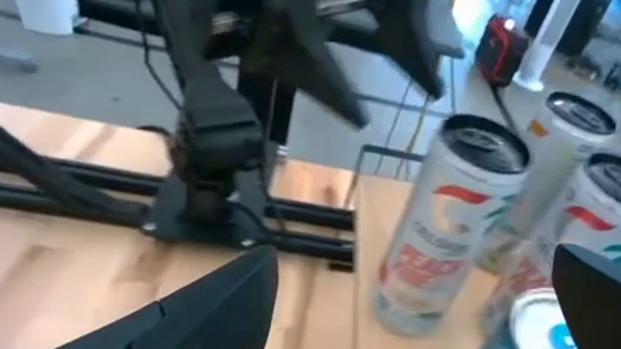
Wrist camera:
Input: If a sheet were pulled sideways across the picture so it covered the silver can at x=571, y=127 before the red-lettered can at x=475, y=161, which side would it come from, right or left?
Output: Right
Input: If the silver can at x=571, y=127 were nudged slightly to the right from the camera's view, would the silver can at x=571, y=127 and the red-lettered can at x=475, y=161 end up closer together or further apart?
Output: Further apart
